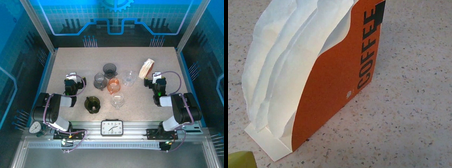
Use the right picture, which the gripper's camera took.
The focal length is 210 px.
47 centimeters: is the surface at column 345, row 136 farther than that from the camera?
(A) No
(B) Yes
(A) No
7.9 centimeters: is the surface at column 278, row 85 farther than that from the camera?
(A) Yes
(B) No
(A) Yes
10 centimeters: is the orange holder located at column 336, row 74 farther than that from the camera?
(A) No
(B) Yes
(B) Yes
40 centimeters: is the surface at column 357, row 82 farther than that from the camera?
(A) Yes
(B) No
(B) No
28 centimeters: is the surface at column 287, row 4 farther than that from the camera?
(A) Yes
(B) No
(B) No
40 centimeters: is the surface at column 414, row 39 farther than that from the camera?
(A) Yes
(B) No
(B) No
